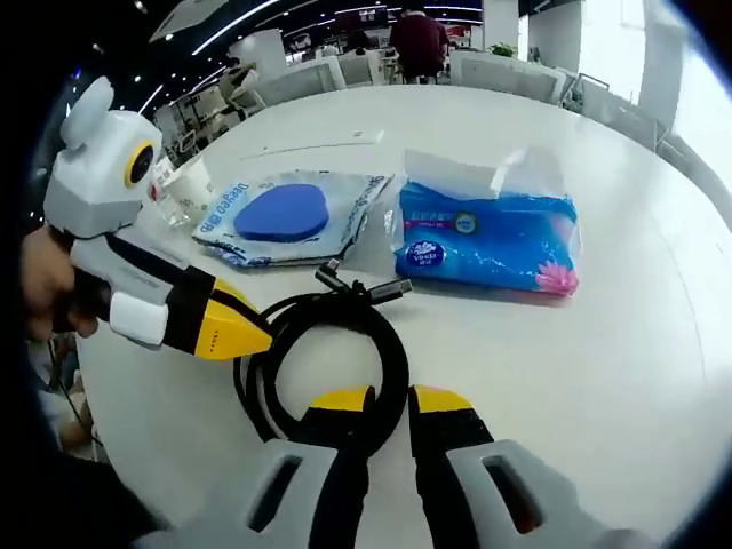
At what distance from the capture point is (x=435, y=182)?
5.90 inches

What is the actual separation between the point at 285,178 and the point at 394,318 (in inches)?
9.17

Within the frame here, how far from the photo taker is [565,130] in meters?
0.383

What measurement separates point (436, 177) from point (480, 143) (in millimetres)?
251

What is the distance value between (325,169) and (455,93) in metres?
0.574

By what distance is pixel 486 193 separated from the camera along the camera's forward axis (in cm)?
14.0

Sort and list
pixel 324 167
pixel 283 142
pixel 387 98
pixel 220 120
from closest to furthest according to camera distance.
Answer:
1. pixel 324 167
2. pixel 283 142
3. pixel 387 98
4. pixel 220 120

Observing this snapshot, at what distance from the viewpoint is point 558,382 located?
12.3cm

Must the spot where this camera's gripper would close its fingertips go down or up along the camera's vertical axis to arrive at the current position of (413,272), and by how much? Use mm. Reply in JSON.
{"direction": "up", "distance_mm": 60}

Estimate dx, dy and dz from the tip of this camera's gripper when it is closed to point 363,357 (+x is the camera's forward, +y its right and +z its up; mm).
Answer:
(26, -26, 4)

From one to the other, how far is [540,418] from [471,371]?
0.060 m

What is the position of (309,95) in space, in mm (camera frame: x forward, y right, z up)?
(812, -337, 820)

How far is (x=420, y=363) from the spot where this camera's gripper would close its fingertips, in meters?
0.023

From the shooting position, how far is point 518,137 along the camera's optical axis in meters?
0.333

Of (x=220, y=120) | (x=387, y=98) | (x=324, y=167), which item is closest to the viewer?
(x=324, y=167)

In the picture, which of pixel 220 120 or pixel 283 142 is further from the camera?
pixel 220 120

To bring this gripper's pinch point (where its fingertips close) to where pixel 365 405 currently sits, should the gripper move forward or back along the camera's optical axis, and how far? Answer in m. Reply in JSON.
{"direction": "back", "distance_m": 0.037}

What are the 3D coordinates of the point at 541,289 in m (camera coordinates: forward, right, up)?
(0.151, 0.114, -0.008)

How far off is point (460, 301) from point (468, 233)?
4.9 centimetres

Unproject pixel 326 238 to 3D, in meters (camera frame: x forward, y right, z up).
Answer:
(0.211, -0.052, 0.037)

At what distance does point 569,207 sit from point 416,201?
11.7 centimetres

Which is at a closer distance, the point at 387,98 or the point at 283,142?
the point at 283,142

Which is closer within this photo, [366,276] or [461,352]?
[461,352]

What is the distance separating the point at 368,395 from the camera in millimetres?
100

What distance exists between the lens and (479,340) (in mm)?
151

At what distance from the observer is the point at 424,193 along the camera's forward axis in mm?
163

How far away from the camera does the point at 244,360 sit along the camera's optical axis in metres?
0.155
